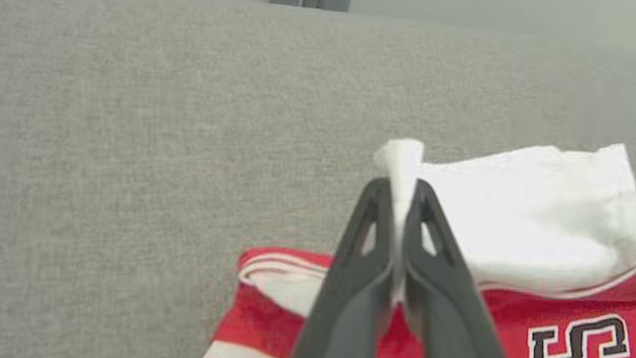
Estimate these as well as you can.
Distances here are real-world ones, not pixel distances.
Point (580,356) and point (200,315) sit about 18.4 cm from each other.
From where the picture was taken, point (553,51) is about 42.8 cm away.
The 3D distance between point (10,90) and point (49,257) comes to 9.9 cm.
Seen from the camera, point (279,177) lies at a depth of 25.3 cm.
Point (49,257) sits 20.7 cm from the camera.
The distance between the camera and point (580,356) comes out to 22.6 cm.
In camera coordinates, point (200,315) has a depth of 20.4 cm.
